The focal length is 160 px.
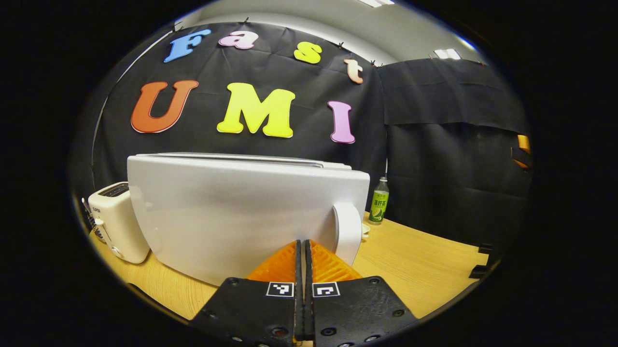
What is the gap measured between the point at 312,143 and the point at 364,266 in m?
0.611

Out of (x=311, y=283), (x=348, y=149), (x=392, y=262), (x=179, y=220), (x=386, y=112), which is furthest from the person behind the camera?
(x=386, y=112)

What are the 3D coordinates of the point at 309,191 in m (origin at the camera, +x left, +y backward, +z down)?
(-0.002, -0.135, 0.016)

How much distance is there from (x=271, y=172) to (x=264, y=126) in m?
0.561

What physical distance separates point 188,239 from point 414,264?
0.467 m

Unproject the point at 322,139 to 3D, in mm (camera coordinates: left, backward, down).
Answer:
(-78, -741, -207)

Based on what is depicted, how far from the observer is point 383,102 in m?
0.957

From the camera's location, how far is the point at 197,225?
0.111 metres

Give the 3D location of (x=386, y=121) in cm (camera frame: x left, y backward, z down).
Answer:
(-57.8, -96.0, -45.4)

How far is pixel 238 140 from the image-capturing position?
56.2cm

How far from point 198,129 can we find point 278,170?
0.559m

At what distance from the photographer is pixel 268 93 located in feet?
1.960

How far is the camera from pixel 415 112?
790mm

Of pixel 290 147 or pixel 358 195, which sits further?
pixel 290 147

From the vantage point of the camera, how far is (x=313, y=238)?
14.2 centimetres

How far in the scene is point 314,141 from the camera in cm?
72.2

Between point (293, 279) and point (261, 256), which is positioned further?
point (261, 256)

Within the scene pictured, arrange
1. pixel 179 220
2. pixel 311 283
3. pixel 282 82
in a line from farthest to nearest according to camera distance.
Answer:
pixel 282 82 → pixel 179 220 → pixel 311 283

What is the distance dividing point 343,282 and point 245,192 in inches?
4.09

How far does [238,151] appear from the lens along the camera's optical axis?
22.31 inches

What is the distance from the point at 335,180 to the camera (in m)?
0.141

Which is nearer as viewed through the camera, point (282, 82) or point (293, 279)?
point (293, 279)

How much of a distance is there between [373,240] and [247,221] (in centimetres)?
42.2
